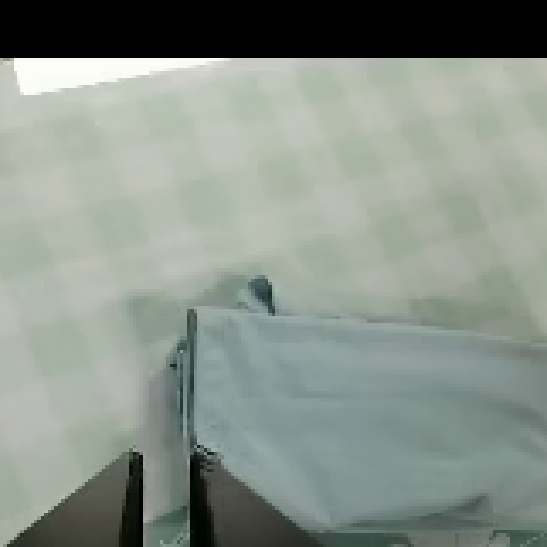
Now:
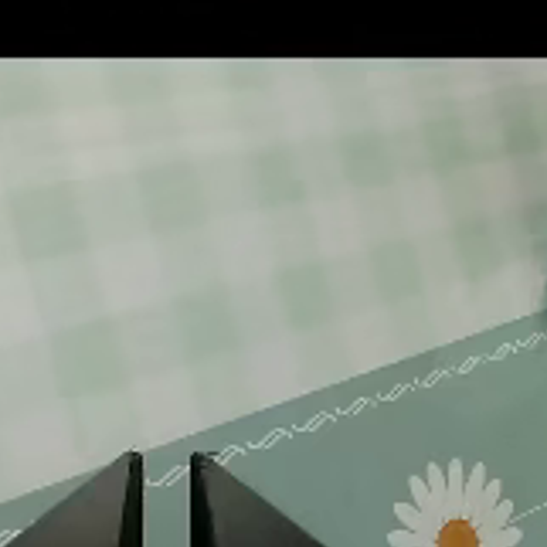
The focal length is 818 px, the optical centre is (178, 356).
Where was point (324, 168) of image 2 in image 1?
[287, 270]
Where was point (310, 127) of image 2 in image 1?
[271, 240]
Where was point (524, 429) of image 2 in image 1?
[510, 469]
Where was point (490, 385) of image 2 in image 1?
[469, 433]
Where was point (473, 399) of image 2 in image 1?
[454, 446]
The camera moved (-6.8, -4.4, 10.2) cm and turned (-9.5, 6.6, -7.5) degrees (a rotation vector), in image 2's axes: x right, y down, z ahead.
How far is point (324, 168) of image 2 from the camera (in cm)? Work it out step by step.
Same point in image 1: (287, 270)
Lens distortion: small
Without the rotation = (287, 270) rotated by (9.5, -6.6, 7.5) degrees = (214, 140)
Parallax in x = 214 − 324 = -110 px
Pixels from centre = 214 − 178 = 36 px
Depth = (focal length × move right − pixels from centre × move ahead) / parallax = (818 × (-6.8) − 36 × 10.2) / (-110) = (-5562.4 − 367.2) / (-110) = -5929.6 / (-110) = 53.9 cm
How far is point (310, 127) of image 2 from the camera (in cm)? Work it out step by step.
Same point in image 1: (271, 240)
Lens distortion: small
Without the rotation = (271, 240) rotated by (9.5, -6.6, 7.5) degrees = (202, 106)
Parallax in x = 202 − 310 = -108 px
Pixels from centre = 202 − 178 = 24 px
Depth = (focal length × move right − pixels from centre × move ahead) / parallax = (818 × (-6.8) − 24 × 10.2) / (-108) = (-5562.4 − 244.8) / (-108) = -5807.2 / (-108) = 53.8 cm
